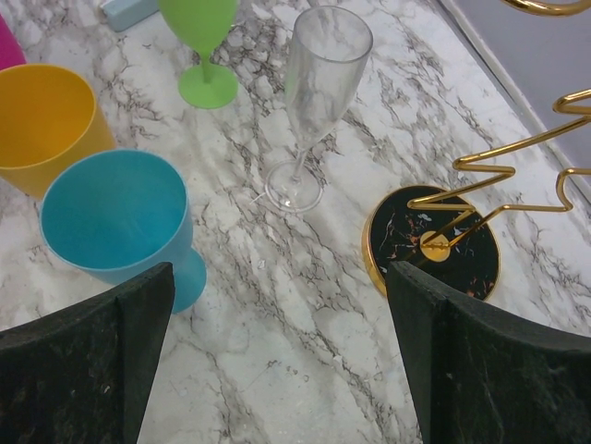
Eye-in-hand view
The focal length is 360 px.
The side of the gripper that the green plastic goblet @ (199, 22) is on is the left.
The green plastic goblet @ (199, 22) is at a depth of 0.34 meters.
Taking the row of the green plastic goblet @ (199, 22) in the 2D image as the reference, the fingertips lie below it.
